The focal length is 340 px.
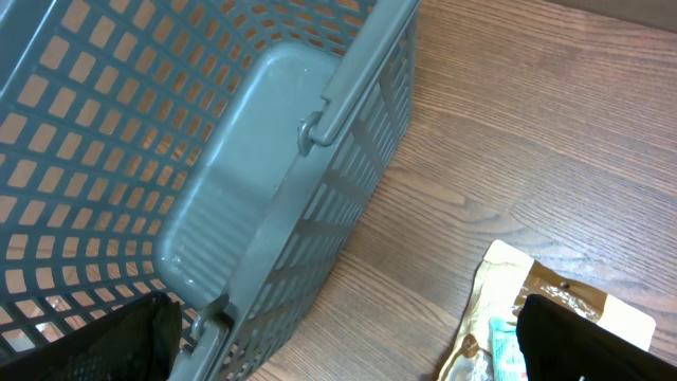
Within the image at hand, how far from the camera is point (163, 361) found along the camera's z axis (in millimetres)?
91

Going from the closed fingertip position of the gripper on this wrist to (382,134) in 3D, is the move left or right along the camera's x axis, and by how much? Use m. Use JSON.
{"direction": "right", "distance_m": 0.037}

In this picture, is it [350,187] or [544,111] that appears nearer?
[350,187]

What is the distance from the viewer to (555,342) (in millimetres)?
78

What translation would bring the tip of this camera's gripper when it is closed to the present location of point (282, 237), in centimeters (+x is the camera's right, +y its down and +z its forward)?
(-2.4, -1.3, 5.7)

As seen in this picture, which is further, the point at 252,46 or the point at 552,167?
the point at 252,46

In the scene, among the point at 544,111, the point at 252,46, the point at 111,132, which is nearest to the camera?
the point at 111,132

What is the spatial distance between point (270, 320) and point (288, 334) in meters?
0.13

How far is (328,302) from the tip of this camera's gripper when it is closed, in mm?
335

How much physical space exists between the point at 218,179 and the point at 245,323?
1.100ft

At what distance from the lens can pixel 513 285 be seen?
0.35 metres

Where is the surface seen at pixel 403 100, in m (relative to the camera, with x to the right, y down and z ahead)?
(0.055, -0.078, 0.294)

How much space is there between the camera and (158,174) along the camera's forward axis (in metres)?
0.42

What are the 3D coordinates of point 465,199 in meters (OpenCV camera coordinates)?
(0.144, 0.009, 0.390)

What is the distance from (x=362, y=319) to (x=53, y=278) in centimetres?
32.3

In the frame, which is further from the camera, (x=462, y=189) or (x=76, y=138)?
(x=462, y=189)

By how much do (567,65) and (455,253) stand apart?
0.25m

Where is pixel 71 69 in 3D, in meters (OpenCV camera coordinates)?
(-0.236, -0.107, 0.299)

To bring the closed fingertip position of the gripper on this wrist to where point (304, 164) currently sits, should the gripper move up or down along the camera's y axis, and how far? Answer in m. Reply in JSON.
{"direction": "up", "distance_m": 0.046}

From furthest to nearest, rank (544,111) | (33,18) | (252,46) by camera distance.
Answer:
1. (252,46)
2. (544,111)
3. (33,18)

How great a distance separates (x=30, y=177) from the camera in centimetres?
30.8

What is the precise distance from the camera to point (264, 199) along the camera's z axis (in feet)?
1.45

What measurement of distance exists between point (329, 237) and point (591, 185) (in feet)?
0.93

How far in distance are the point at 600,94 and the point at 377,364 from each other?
1.266 feet

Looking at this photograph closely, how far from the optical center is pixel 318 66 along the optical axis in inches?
17.72

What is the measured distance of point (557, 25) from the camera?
1.290ft

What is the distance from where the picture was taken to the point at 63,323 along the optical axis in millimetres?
308
